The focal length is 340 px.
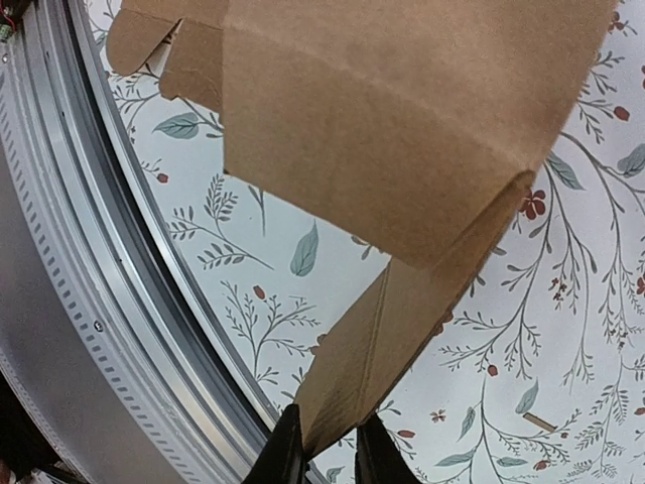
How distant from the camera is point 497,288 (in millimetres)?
152

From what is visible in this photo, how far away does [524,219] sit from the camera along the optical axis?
0.140 meters

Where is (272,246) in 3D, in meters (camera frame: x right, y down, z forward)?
(-0.027, 0.003, 0.177)

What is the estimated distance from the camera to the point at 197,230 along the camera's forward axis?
0.187m

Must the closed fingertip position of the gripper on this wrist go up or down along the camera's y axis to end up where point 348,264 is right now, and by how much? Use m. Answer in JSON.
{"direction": "up", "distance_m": 0.041}

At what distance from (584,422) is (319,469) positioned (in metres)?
0.192

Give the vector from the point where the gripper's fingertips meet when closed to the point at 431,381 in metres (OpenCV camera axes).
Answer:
(0.059, 0.026, 0.082)

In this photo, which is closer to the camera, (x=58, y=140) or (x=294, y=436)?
(x=294, y=436)

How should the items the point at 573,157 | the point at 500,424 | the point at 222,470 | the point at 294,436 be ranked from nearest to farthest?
the point at 294,436 < the point at 573,157 < the point at 500,424 < the point at 222,470

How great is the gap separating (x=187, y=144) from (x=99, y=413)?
12.96 inches

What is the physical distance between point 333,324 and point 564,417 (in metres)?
0.162

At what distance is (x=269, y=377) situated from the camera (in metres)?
0.204

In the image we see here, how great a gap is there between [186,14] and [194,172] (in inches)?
3.49

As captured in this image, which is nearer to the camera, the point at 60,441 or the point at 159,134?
the point at 159,134

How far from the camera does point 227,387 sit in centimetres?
22.8

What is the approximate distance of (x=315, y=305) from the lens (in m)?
0.180

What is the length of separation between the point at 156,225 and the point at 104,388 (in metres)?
0.207

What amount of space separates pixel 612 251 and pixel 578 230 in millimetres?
25

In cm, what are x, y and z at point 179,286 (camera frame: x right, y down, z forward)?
(-9.3, 3.0, 20.8)

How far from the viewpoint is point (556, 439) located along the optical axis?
16.5 centimetres

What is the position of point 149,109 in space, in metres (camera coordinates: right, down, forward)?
(-0.102, -0.077, 0.174)

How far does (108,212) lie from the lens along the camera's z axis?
0.672ft

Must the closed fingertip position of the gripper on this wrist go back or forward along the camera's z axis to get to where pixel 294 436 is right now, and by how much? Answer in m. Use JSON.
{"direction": "back", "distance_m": 0.019}

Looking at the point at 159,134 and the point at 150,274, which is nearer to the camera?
the point at 159,134

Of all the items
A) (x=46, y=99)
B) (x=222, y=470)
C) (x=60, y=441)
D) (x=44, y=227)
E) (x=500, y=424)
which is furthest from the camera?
(x=60, y=441)

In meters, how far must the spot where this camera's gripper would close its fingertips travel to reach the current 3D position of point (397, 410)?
0.115

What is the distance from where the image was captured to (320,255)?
0.563 feet
